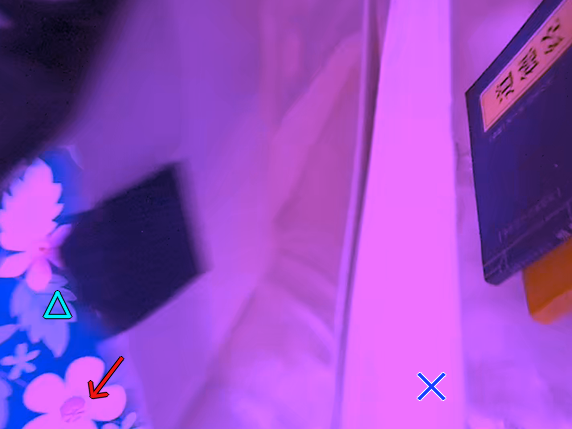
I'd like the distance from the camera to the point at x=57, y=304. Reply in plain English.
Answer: The camera sees the point at x=57, y=304 at a depth of 66.5cm.
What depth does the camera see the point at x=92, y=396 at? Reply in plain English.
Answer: The z-distance from the camera to the point at x=92, y=396 is 68.5cm.
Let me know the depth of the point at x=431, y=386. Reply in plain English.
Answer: In camera coordinates, the point at x=431, y=386 has a depth of 6.4cm.
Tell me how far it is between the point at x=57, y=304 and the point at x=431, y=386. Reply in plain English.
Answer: The vector from the point at x=57, y=304 to the point at x=431, y=386 has a length of 65.6cm.
